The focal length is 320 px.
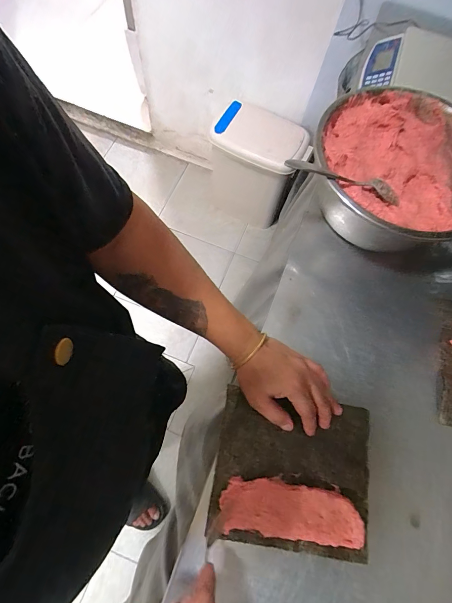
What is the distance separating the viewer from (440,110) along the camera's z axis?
1.798 feet

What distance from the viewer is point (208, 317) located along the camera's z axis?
410 mm

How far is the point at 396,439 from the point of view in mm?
464

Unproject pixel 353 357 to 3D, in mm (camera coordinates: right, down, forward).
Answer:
(197, 86, 502)

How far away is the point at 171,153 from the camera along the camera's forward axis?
1566mm

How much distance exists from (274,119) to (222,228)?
495mm

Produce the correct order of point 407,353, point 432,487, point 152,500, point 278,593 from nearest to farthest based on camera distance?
1. point 278,593
2. point 432,487
3. point 407,353
4. point 152,500

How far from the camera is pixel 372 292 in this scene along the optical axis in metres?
0.548

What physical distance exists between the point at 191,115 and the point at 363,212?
1177 millimetres

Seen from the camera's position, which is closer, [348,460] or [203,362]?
[348,460]

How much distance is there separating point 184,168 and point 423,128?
1.211 meters

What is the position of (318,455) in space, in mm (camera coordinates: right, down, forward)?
(126, 210, 443)

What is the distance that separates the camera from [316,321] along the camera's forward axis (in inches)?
20.34

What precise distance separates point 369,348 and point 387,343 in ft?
0.109

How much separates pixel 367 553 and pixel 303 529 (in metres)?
0.087

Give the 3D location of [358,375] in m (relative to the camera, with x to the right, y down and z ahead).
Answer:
(0.201, 0.112, 0.492)

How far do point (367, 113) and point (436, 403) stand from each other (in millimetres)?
466

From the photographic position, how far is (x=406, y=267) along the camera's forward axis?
1.847ft

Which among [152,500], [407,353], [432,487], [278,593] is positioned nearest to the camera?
[278,593]

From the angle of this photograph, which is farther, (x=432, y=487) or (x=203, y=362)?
(x=203, y=362)

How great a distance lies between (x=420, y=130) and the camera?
0.551 m

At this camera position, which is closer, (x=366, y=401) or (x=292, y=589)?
(x=292, y=589)

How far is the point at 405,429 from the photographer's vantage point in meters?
0.467
